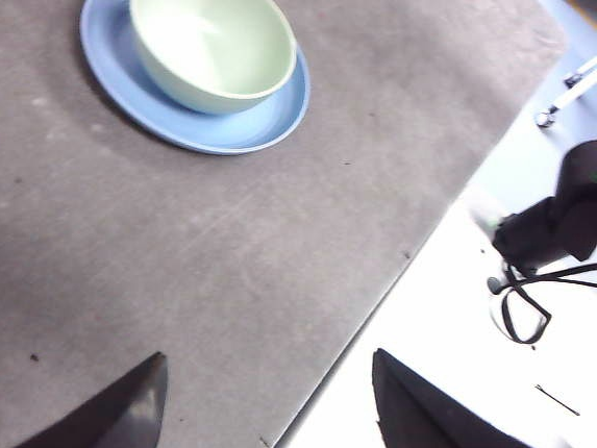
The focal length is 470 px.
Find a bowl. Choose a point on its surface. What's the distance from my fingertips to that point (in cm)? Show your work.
Where the fingertips would meet: at (275, 364), depth ~ 12.3 cm
Bowl: at (218, 56), depth ~ 44.8 cm
Ahead = object depth - fingertip depth = 44.8 - 12.3 = 32.5 cm
Right of the fingertips ~ -5.1 cm
Down from the fingertips ~ -21.3 cm
Distance = sqrt(ahead**2 + right**2 + down**2) = sqrt(32.5**2 + (-5.1)**2 + (-21.3)**2) = 39.2 cm
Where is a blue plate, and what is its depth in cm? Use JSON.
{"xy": [248, 130], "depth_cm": 42.8}
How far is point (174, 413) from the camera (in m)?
0.312
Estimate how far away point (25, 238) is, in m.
0.315
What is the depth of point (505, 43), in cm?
69.9
